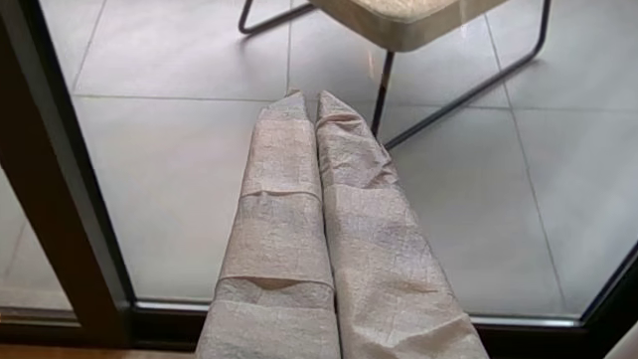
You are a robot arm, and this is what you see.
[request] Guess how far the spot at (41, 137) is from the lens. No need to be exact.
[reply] 0.8 m
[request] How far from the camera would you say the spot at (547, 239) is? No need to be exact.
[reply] 1.3 m
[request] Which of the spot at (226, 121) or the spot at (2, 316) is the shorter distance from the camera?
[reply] the spot at (2, 316)
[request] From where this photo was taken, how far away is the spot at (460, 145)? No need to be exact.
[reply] 1.5 m
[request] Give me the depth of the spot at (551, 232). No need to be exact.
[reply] 1.4 m
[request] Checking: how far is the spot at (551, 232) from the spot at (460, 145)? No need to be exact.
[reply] 0.3 m
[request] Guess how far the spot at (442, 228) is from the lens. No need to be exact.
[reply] 1.4 m
